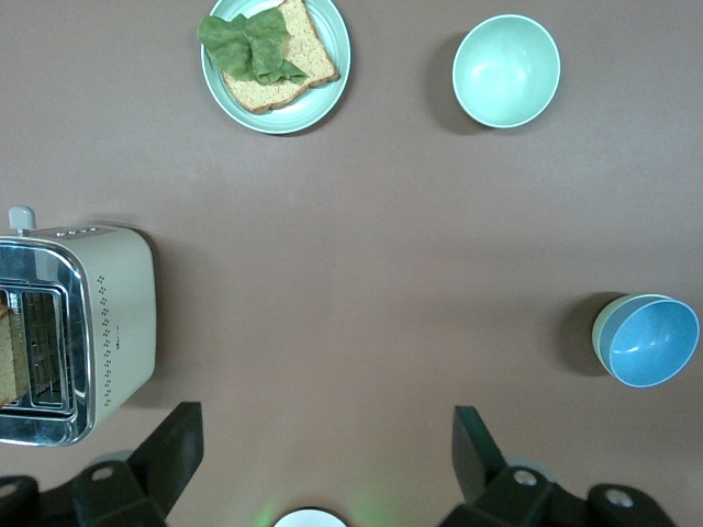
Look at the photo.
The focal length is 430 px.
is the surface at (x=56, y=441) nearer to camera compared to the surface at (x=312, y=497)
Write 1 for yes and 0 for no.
1

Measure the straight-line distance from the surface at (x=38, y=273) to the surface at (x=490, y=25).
0.612 m

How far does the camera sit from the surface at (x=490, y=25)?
0.535 m

